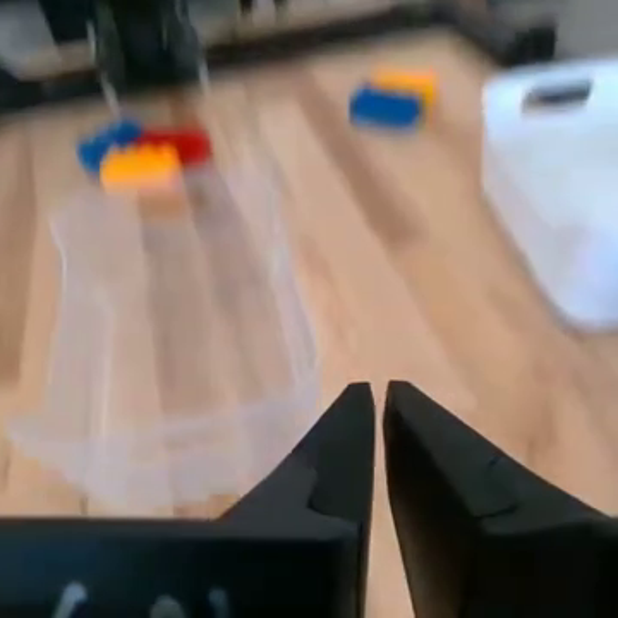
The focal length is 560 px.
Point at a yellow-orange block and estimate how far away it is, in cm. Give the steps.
Location: (145, 165)
Endpoints: (102, 167), (181, 167)
Size in pixels = 181 - 102 = 79 px
True size ≈ 7.0 cm
Depth = focal length * true size / size in pixels = 560 * 7.0 / 79 = 49.6 cm
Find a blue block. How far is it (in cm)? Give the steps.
Location: (381, 109)
Endpoints: (350, 103), (421, 113)
Size in pixels = sqrt((421 - 350)^2 + (113 - 103)^2) = 72 px
True size ≈ 7.2 cm
Depth = focal length * true size / size in pixels = 560 * 7.2 / 72 = 56.0 cm
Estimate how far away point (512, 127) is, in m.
0.43
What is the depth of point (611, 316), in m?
0.34
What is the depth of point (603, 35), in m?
2.87
